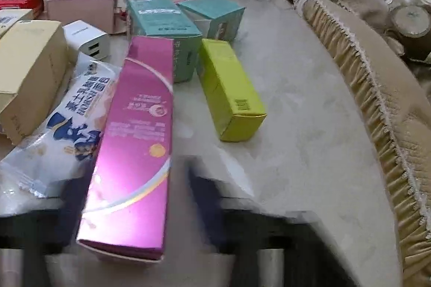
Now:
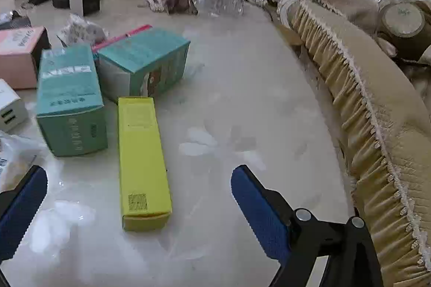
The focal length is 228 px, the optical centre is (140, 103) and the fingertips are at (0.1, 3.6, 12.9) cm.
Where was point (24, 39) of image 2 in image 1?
out of view
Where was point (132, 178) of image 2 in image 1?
[233, 89]
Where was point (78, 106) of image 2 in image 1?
[182, 32]
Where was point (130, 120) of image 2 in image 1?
[217, 52]
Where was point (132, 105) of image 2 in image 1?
[214, 44]
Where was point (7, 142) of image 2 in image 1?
[103, 64]
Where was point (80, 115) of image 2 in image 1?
[184, 40]
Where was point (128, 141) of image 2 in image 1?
[221, 66]
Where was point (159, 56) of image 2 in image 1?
[227, 12]
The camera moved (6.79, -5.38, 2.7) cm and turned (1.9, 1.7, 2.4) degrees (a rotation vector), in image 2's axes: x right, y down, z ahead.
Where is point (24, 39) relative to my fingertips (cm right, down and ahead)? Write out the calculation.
In image 1: out of view, so can't triangulate
Depth ~ 22.1 cm
Right of the camera ~ -12.8 cm
Down from the camera ~ -7.1 cm
Offset = (right, down, depth) - fingertips = (-12.8, -7.1, 22.1) - (0.1, 3.6, 12.9) = (-12.9, -10.7, 9.2) cm
If I closed now, would that point be between the fingertips? no
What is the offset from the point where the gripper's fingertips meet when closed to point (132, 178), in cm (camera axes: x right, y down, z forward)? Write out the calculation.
In image 1: (233, 89)
Lens distortion: small
Corrected for the turn = (233, 89) rotated by (-1.9, -1.7, -2.4) degrees = (225, 93)
Shift in x = 225 - 132 = 93 px
Pixels from centre = 225 - 140 = 85 px
Depth = (focal length * move right - pixels from centre * move ahead) / shift = (228 * 6.79 - 85 * 2.7) / 93 = (1548.12 - 229.5) / 93 = 1318.62 / 93 = 14.2 cm
Right of the camera = (x - centre x) * depth / focal length = (132 - 140) * 14.2 / 228 = -0.5 cm
Down from the camera = (y - centre y) * depth / focal length = (178 - 103) * 14.2 / 228 = 4.7 cm
Offset = (right, down, depth) - fingertips = (-0.5, 4.7, 14.2) - (0.1, 3.6, 12.9) = (-0.6, 1.1, 1.3) cm
If I closed now, would that point be between the fingertips? maybe
